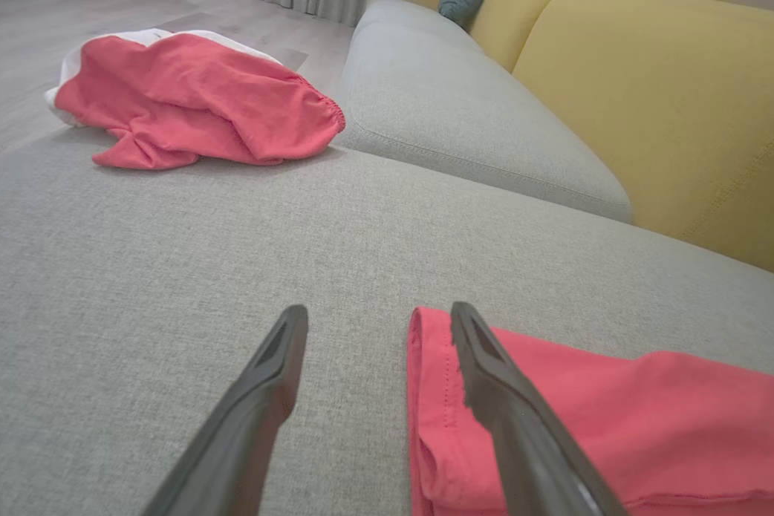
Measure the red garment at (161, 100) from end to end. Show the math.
Real span: about 22.0 cm
Edge pixels: (55, 104), (324, 96)
Span in the image = sqrt((324 - 55)^2 + (104 - 96)^2) = 269 px
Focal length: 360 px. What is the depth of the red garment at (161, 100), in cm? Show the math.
Depth = focal length * real span / span in the image = 360 * 22.0 / 269 = 29.4 cm
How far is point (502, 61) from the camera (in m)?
1.477
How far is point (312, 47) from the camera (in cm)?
224.4
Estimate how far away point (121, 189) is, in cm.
23.8
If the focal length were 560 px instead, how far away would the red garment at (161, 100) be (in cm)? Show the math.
Depth = focal length * real span / span in the image = 560 * 22.0 / 269 = 45.8 cm
